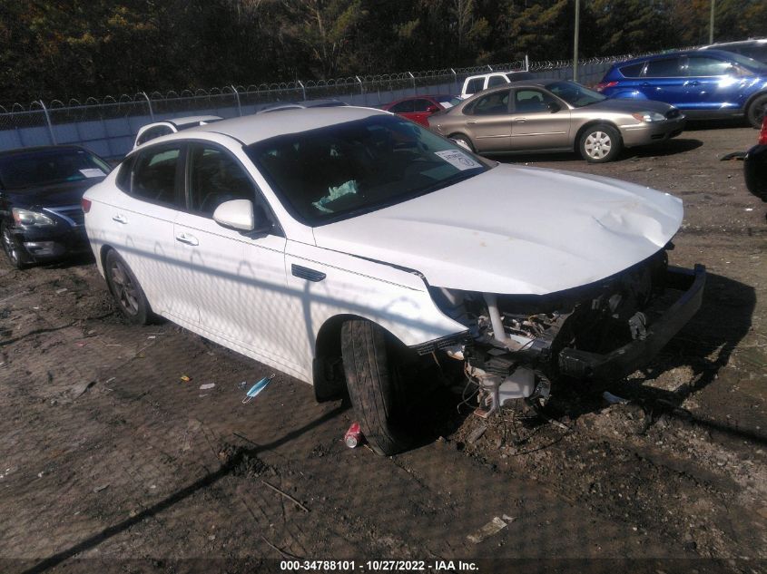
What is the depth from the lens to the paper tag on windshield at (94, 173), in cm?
918.8
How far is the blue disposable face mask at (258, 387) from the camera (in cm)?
458.2
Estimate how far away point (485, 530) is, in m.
2.930
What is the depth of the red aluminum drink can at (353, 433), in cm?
370.1
